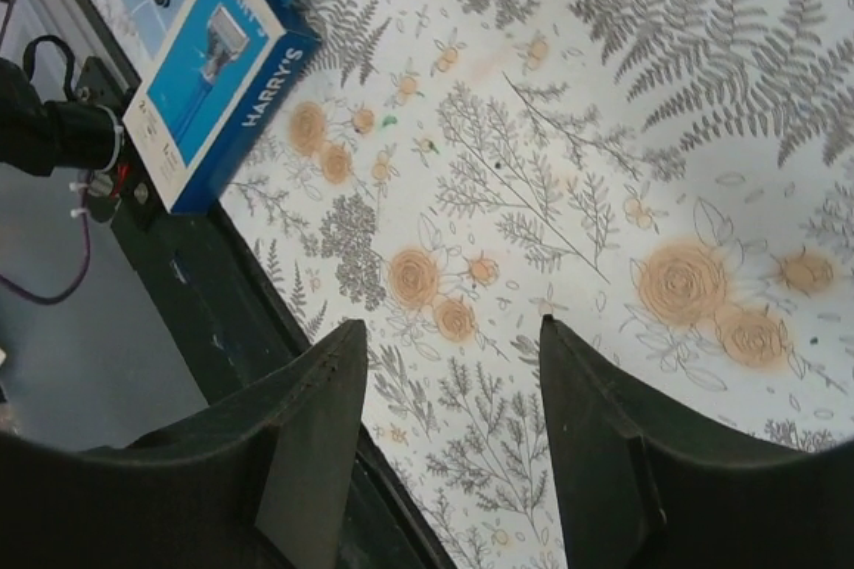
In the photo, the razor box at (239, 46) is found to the left of the gripper.
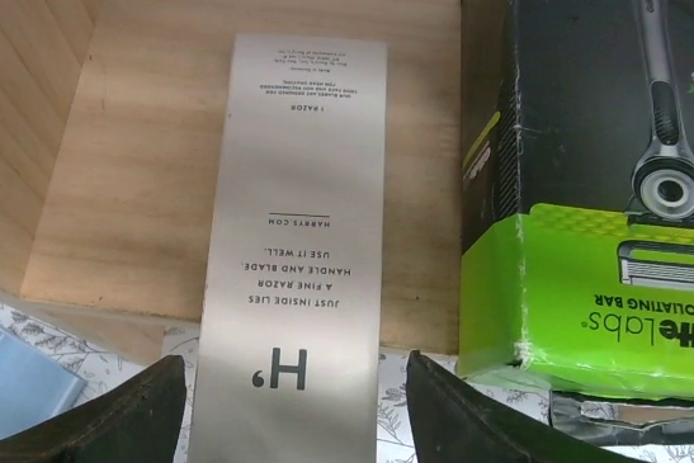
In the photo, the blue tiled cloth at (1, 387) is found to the left of the gripper.
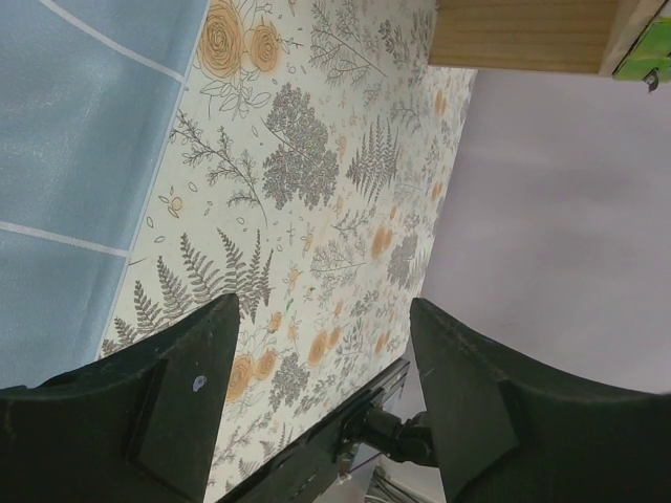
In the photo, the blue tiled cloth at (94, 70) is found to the left of the gripper.
